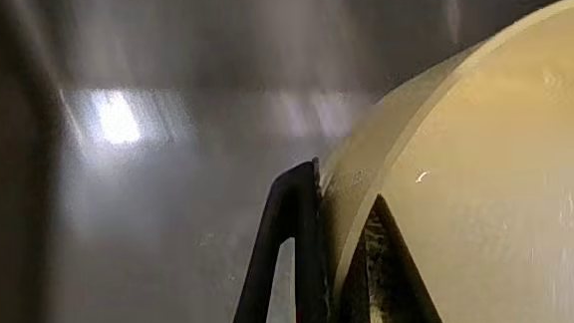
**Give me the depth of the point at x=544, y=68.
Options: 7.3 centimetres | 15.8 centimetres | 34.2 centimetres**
15.8 centimetres

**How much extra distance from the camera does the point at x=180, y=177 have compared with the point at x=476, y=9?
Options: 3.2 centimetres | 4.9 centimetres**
4.9 centimetres

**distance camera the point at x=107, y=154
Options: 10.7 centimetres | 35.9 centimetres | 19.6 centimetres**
35.9 centimetres

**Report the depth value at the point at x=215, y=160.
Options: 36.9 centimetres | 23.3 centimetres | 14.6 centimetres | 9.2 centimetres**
36.9 centimetres

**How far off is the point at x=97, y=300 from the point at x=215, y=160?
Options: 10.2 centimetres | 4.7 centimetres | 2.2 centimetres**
10.2 centimetres

